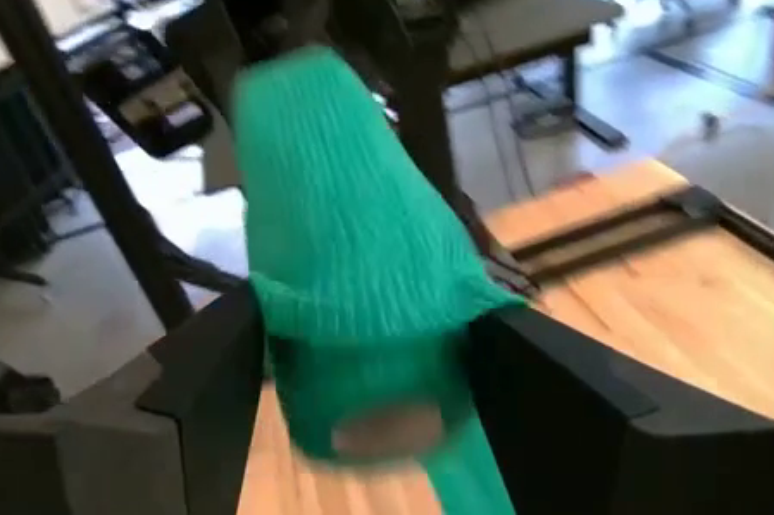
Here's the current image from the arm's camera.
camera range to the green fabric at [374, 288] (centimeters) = 9.5
